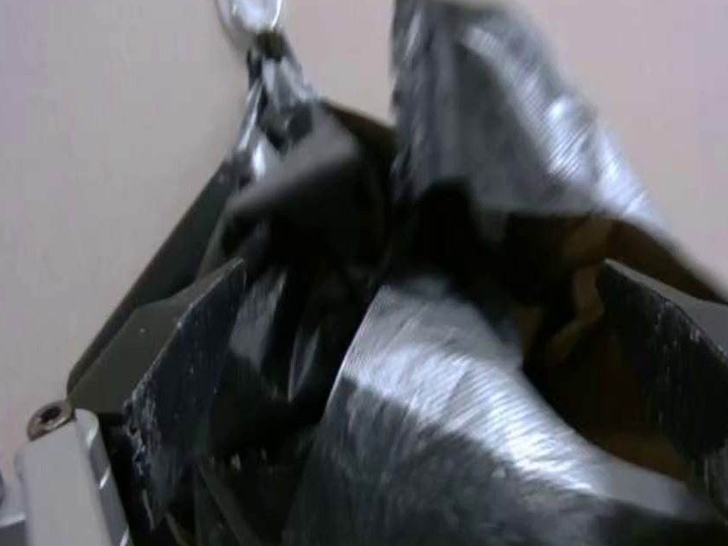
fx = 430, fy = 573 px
<question>What distance is the spot at (659, 53) from the camera at? (Unit: inches)</question>
<answer>17.3</answer>
<question>The spot at (717, 263) is how far from the camera? (Unit: inches)</question>
<answer>21.3</answer>
<question>At what distance from the camera does the spot at (301, 64) appear? (Unit: inches)</question>
<answer>10.3</answer>
<question>How far does the spot at (545, 167) lie from the point of view of this shot? (Unit: inches)</question>
<answer>4.5</answer>
<question>Camera-wise, the spot at (702, 120) or the spot at (353, 79), which is closer?</question>
<answer>spot at (353, 79)</answer>
<question>how far between the spot at (301, 64) and the spot at (206, 16)
(Unit: inches)</question>
<answer>2.2</answer>
